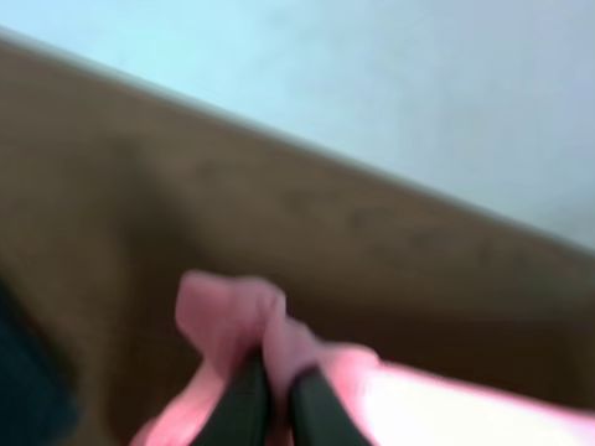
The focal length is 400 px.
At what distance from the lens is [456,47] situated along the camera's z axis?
1.427 feet

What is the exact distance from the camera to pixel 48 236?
33.3cm

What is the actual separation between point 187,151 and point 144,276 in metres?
0.163

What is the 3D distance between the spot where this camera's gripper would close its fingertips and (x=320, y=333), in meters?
0.337

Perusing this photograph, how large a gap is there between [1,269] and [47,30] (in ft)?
0.851

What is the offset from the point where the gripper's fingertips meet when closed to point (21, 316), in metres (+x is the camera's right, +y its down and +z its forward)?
(-0.204, 0.037, 0.199)

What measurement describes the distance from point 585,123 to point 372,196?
28.0 cm

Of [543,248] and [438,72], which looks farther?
[543,248]

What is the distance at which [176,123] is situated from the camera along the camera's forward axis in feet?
1.532

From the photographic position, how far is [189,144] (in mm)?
460

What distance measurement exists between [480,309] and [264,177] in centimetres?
35.1

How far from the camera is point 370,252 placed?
20.41 inches

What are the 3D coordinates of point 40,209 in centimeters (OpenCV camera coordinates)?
(-22.6, -1.1, 34.0)

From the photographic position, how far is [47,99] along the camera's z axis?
1.305 feet

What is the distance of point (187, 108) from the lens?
1.602ft

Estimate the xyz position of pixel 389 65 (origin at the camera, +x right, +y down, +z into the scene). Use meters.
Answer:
(0.102, -0.175, 0.450)

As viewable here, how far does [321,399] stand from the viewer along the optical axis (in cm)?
6.6

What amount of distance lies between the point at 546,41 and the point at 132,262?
47.5 centimetres

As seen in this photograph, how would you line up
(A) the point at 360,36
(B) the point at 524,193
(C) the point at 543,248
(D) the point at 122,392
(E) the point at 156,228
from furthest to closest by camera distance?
(C) the point at 543,248 > (B) the point at 524,193 > (A) the point at 360,36 > (E) the point at 156,228 > (D) the point at 122,392

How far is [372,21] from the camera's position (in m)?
0.409

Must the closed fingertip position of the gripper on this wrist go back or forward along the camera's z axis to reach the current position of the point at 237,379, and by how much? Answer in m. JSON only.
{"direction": "back", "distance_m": 0.022}

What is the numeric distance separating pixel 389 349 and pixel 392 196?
23.5cm

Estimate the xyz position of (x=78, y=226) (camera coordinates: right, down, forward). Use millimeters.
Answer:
(-197, 3, 351)

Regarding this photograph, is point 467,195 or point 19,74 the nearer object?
point 19,74

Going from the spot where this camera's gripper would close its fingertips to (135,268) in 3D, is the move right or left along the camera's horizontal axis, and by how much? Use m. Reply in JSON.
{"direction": "left", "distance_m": 0.141}

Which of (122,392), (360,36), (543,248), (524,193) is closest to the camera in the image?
(122,392)

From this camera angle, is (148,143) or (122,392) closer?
(122,392)
